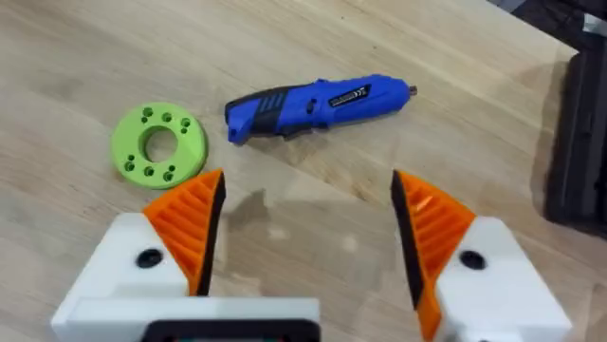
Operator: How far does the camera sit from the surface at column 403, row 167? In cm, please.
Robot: 41.1 centimeters.
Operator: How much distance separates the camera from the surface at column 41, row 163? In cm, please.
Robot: 34.8 centimeters.
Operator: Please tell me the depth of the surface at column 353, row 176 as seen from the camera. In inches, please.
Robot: 15.7 inches.
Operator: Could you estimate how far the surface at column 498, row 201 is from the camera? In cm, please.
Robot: 42.5 centimeters.
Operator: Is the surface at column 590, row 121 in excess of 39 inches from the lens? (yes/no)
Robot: No.
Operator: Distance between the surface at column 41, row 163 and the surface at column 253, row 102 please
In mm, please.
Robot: 222 millimeters.
